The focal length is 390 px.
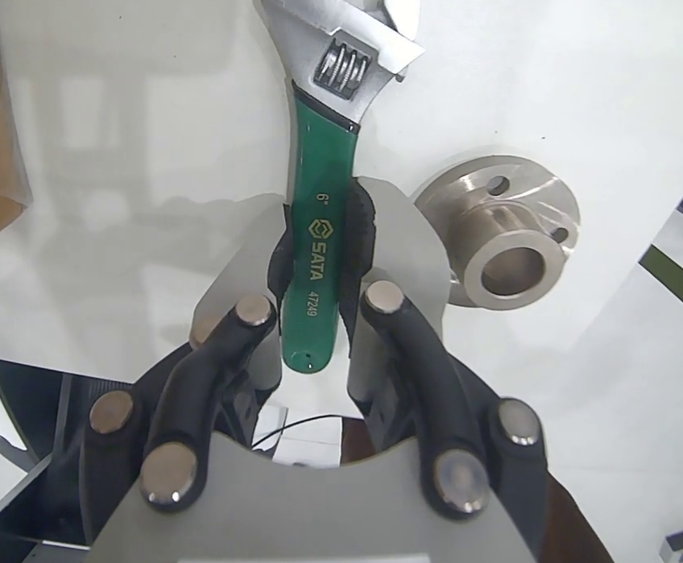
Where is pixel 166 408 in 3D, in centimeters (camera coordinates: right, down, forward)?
(-3.1, 2.2, 7.0)

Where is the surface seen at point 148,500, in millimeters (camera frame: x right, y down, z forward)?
(-28, 31, 58)

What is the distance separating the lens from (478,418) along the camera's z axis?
0.08 metres

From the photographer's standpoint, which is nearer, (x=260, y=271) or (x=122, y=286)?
(x=260, y=271)

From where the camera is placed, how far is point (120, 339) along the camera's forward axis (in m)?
0.17

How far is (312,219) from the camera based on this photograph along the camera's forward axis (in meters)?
0.12

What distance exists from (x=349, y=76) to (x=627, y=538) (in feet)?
8.10

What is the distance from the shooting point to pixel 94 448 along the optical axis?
2.69 inches

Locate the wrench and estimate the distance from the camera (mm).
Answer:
[324,140], 105 mm

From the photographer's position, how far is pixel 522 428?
7.4 cm

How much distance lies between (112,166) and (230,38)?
0.06 meters

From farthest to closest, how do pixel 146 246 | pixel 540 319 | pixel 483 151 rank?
pixel 540 319 > pixel 146 246 > pixel 483 151

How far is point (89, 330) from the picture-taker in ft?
0.54

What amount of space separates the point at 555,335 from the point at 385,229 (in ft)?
0.36

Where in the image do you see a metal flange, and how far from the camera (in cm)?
(508,251), 12.0 cm

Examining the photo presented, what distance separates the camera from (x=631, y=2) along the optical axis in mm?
89

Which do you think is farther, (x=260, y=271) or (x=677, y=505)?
(x=677, y=505)

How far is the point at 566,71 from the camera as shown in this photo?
100 millimetres

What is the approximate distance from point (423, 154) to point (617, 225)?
0.08 metres
